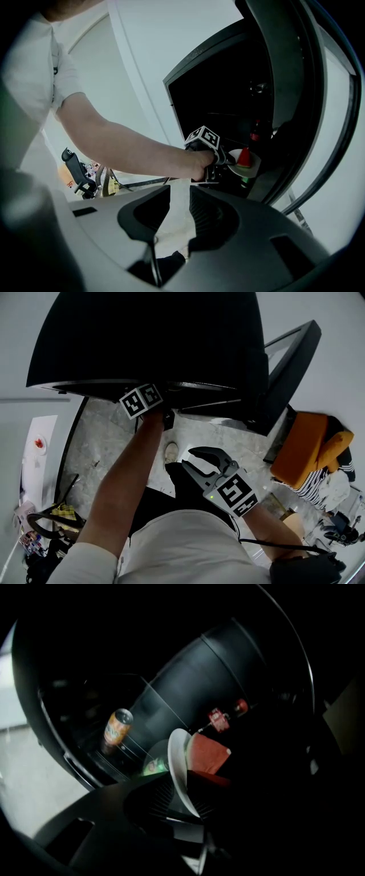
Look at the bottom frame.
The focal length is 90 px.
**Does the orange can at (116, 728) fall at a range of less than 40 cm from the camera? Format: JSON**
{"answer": true}

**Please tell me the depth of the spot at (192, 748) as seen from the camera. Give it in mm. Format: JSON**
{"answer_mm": 132}

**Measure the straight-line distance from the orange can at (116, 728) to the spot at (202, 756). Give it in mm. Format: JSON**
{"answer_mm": 213}

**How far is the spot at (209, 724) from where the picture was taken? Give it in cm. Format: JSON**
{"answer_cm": 20.3}

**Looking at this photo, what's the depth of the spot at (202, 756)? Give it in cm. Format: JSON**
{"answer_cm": 12.5}

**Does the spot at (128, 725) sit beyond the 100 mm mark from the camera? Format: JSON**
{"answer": true}

